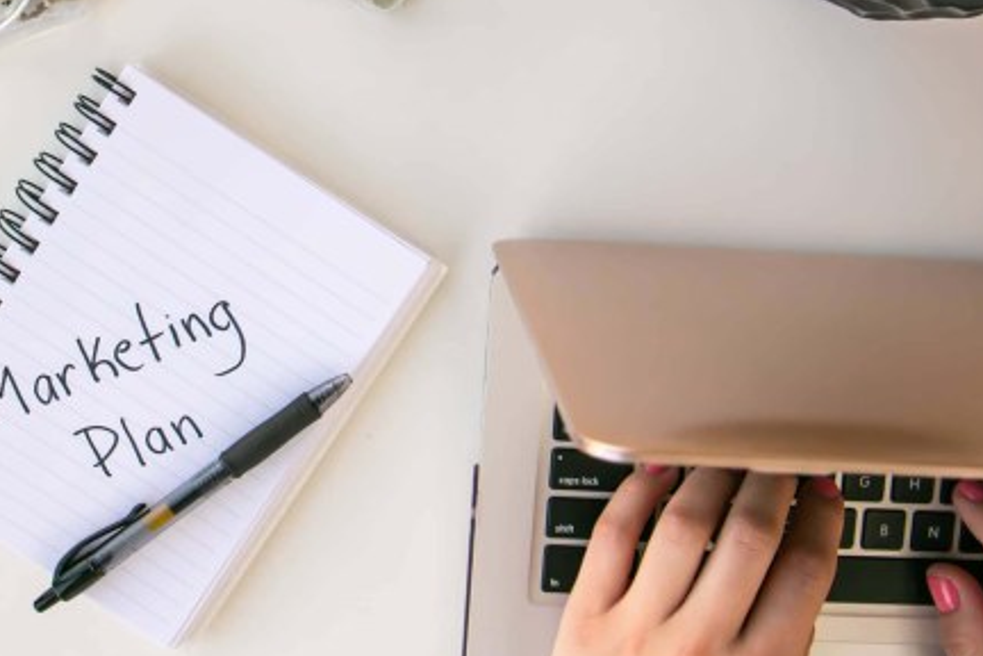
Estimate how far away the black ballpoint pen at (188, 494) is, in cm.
64.6
